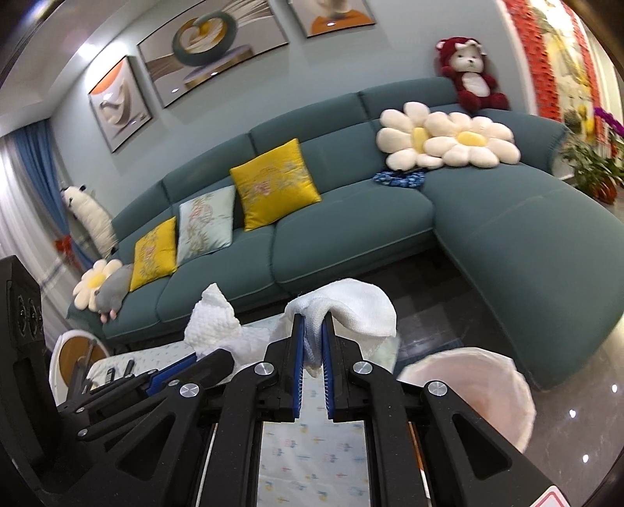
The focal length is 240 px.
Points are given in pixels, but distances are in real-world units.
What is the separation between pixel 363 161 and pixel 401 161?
219mm

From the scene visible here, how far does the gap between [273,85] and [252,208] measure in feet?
2.736

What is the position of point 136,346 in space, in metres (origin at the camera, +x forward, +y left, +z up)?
(1.242, 1.199, -0.567)

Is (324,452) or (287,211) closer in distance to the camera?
(324,452)

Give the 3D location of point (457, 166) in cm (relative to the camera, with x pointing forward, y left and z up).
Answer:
(95.9, -69.8, 46.3)

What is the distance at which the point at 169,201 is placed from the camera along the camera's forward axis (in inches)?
57.41

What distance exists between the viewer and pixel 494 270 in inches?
20.53

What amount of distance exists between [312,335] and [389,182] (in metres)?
1.081

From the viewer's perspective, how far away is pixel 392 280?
1.159 metres

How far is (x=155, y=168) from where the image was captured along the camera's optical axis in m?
1.413

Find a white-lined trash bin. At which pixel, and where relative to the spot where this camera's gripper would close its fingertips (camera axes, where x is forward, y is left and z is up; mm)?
(474, 386), offset (218, -310, -205)

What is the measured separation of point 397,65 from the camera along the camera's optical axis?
1.148 m

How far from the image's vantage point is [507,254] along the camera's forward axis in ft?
1.645

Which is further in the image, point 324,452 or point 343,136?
point 343,136

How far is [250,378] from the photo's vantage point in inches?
2.90

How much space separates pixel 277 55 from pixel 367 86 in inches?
24.20

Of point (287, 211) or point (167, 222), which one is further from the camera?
point (167, 222)

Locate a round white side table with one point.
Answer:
(74, 351)

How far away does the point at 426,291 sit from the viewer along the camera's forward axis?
1.024 meters
